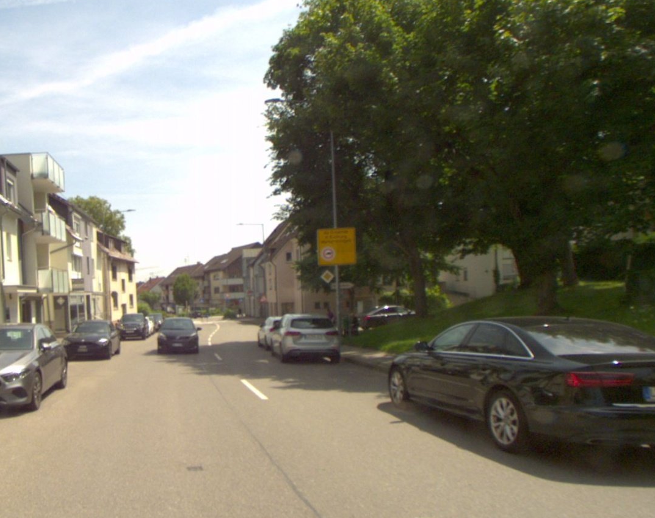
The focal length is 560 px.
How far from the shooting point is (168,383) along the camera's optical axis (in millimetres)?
13223

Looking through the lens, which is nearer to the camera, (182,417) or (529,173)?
(182,417)

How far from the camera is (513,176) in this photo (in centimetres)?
1663

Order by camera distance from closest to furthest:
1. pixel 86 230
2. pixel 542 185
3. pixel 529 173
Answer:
pixel 529 173 < pixel 542 185 < pixel 86 230

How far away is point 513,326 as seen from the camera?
20.7 m

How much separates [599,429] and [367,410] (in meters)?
4.81

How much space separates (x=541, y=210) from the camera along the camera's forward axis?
802 inches

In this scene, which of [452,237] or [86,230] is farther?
[86,230]

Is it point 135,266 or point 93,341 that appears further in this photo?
point 135,266

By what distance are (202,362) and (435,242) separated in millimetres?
16777

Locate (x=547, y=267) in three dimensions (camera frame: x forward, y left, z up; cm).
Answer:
(2043, -629, -42)

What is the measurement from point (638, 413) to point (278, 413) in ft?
17.1

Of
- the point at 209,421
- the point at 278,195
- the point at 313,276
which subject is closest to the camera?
the point at 209,421

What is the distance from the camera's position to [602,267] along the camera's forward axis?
3180 cm

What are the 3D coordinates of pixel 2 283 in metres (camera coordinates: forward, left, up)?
(18.50, 12.12, -0.73)

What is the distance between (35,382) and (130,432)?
209 centimetres

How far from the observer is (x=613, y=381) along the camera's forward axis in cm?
599

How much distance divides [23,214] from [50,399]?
45.4ft

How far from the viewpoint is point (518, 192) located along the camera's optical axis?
17.0m

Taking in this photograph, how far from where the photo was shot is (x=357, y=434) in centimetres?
820

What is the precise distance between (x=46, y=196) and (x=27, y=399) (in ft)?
76.2

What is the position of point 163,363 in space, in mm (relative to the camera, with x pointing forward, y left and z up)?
(18838, 5771, -3628)

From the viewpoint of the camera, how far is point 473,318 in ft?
85.1
